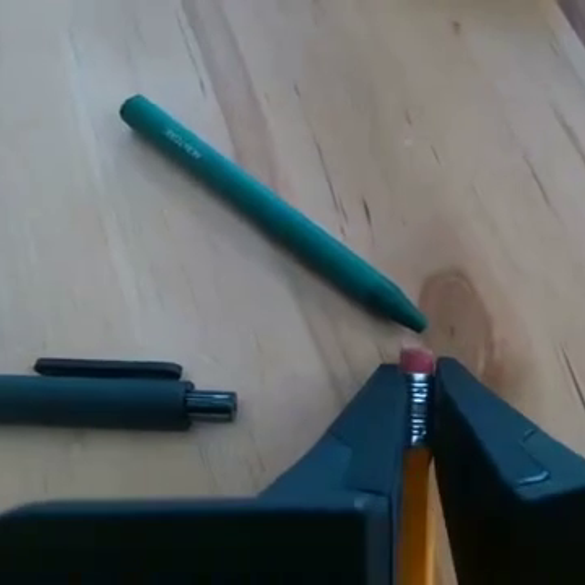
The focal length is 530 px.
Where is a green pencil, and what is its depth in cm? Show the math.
Pixel: (268, 212)
Opposite edges: (124, 104), (425, 329)
Size in pixels = √((425 - 124)² + (329 - 104)²) = 376 px
Physical size ≈ 7.2 cm
Depth = focal length × physical size / size in pixels = 530 × 7.2 / 376 = 10.1 cm
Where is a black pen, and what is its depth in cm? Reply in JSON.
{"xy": [13, 398], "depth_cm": 8.7}
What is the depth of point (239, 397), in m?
0.092
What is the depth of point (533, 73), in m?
0.114
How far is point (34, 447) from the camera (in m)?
0.088
